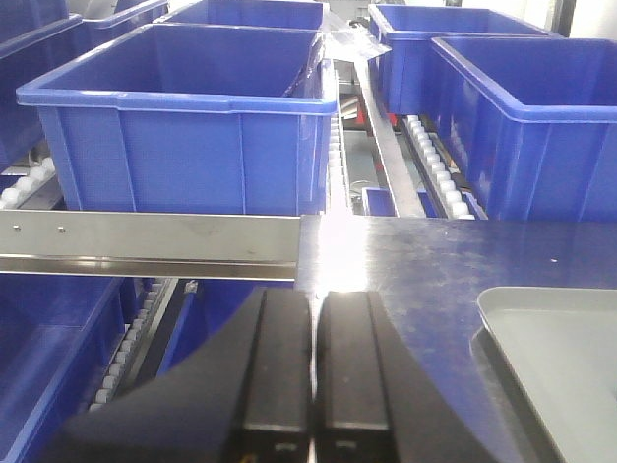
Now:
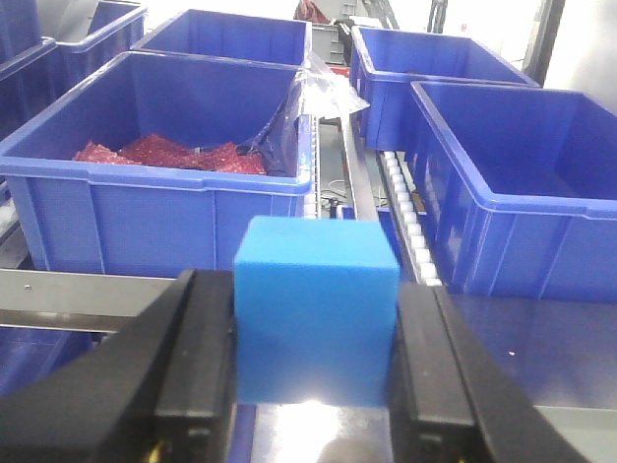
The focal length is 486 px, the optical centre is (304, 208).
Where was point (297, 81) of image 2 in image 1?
[317, 39]
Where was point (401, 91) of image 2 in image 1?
[422, 49]
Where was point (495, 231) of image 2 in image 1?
[529, 145]
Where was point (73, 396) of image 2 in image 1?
on the gripper
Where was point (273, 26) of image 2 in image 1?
[290, 7]
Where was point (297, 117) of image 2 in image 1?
[319, 62]
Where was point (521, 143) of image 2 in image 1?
[547, 95]
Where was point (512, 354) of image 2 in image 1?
[554, 260]
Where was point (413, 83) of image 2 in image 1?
[434, 38]
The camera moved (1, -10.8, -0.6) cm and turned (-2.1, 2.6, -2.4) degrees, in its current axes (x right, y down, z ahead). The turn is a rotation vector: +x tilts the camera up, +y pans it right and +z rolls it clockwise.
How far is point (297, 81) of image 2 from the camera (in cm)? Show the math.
Match in image 1: (317, 39)
Lens distortion: small
Without the rotation = (317, 39) rotated by (2.1, -2.6, 2.4) degrees = (303, 19)
Shift in y = 19 - 81 = -62 px
Pixels from centre = 19 - 208 = -189 px
Depth = (focal length * move down - pixels from centre * move ahead) / shift = (486 * (-10.8) - (-189) * (-0.6)) / (-62) = (-5248.8 - 113.4) / (-62) = -5362.2 / (-62) = 86.5 cm
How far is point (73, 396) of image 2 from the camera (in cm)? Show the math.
Match in image 1: it moves with the camera, so can't triangulate
Estimated depth ~ 6.9 cm
